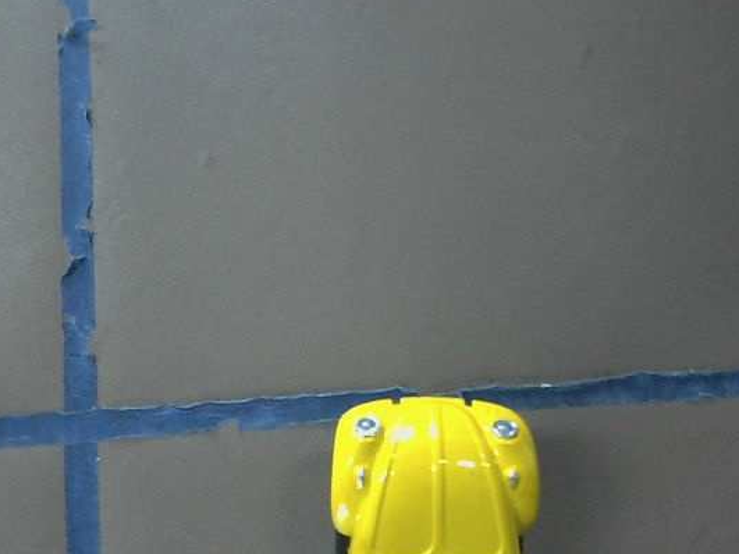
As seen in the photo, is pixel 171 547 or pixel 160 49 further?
pixel 160 49

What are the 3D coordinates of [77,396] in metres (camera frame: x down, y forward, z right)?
(0.037, 0.201, -0.090)

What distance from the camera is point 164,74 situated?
0.214 meters

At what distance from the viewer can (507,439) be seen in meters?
0.153

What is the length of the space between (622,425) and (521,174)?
8.4 centimetres

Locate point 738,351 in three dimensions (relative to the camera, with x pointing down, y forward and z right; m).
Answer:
(0.023, 0.197, 0.114)

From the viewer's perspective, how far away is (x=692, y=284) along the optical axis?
20.0 cm

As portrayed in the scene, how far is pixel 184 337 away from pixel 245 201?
0.047 m

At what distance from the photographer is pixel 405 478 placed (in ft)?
0.477

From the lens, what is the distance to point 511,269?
202 millimetres

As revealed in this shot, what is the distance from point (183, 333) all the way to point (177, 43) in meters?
0.095

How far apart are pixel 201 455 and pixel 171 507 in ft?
0.057

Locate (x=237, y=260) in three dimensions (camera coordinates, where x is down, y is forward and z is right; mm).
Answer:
(-5, 205, -42)

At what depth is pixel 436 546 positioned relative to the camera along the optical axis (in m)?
0.140

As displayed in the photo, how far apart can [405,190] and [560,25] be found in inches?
2.98

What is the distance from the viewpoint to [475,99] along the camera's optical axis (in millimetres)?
210

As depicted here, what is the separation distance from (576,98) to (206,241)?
128 mm

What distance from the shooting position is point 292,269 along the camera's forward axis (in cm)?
20.4

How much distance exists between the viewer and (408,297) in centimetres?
20.2
